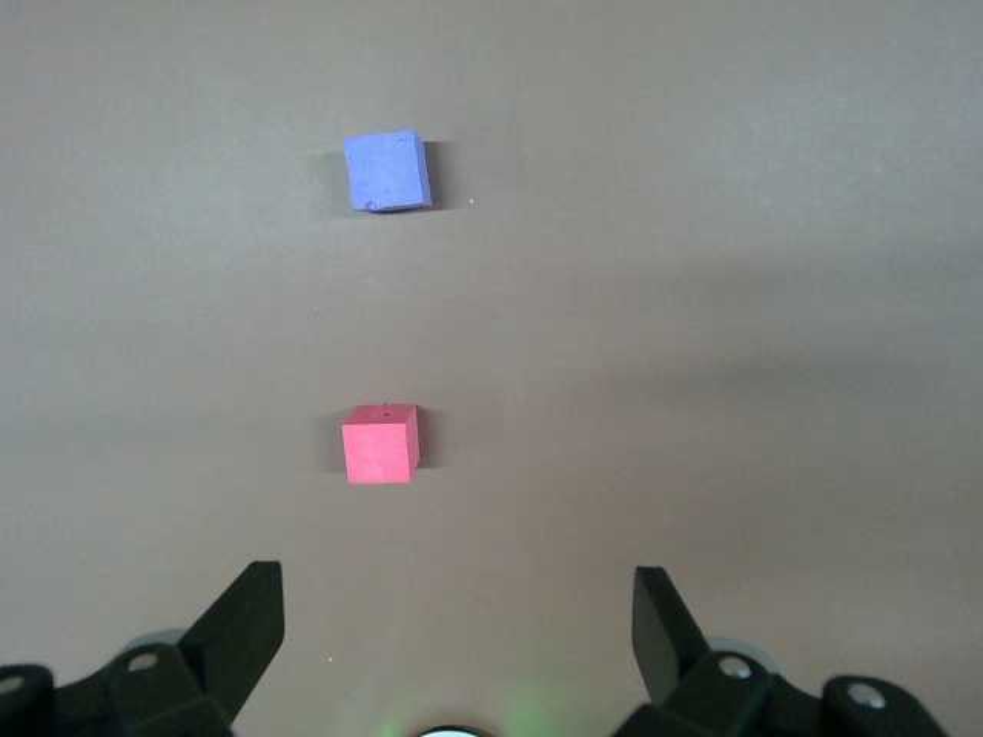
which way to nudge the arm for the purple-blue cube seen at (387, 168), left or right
left
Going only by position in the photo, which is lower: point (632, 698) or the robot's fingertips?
point (632, 698)
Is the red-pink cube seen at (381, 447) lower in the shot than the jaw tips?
no
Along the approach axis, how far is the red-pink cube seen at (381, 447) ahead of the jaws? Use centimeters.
38.8 cm
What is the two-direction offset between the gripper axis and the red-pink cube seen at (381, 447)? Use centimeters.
left 9.7 cm, then down 3.9 cm
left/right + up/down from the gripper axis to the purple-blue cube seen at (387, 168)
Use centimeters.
left 8.1 cm, then up 20.5 cm
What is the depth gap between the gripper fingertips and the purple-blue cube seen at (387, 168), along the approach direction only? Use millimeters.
349 mm
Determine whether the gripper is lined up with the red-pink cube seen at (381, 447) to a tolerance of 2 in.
no
